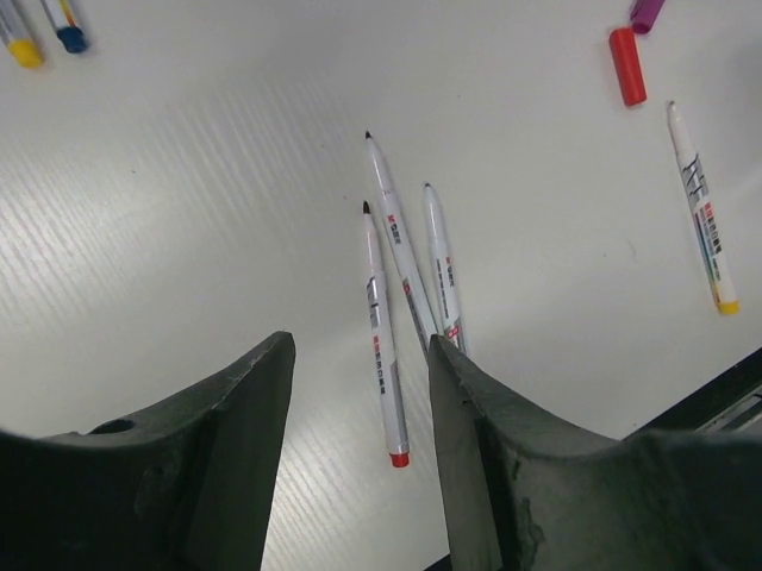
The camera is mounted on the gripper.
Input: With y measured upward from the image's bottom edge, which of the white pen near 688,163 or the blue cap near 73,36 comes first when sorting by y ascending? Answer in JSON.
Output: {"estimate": "the white pen"}
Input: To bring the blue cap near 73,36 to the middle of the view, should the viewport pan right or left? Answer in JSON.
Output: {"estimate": "left"}
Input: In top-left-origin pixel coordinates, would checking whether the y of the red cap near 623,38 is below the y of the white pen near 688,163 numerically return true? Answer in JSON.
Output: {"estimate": "yes"}
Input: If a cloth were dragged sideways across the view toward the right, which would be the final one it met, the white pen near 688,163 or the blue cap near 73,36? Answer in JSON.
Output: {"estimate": "the white pen"}
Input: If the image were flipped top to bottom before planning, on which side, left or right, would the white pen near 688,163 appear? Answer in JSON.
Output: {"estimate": "right"}
